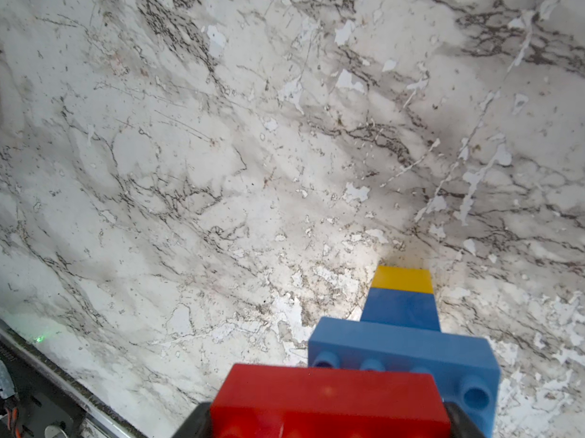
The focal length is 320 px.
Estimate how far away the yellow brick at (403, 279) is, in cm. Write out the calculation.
Real size: about 3.2 cm
Opposite edges: (374, 276), (431, 282)
Size in the image = sqrt((431 - 374)^2 + (282 - 276)^2) = 57 px
Distance = focal length * real size / size in the image = 320 * 3.2 / 57 = 18.0 cm
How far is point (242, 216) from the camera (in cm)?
21.9
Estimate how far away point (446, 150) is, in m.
0.18
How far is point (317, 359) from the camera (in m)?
0.12
